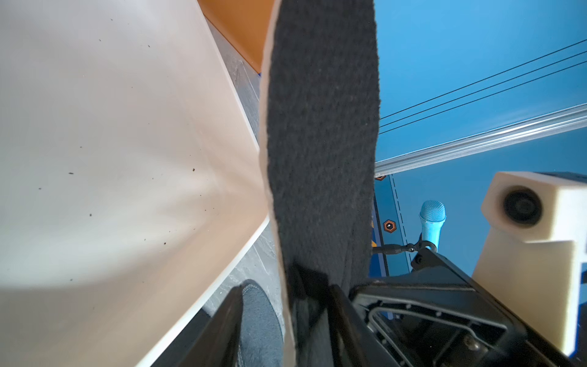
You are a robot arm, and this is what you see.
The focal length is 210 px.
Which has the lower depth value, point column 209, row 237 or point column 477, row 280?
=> point column 477, row 280
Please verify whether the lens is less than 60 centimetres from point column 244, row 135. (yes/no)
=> yes
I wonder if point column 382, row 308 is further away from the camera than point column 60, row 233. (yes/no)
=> no
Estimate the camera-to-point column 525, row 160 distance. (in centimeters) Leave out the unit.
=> 60.8
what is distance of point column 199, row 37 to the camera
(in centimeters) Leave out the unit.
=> 23.4
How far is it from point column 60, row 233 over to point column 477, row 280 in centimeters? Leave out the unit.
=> 30.8
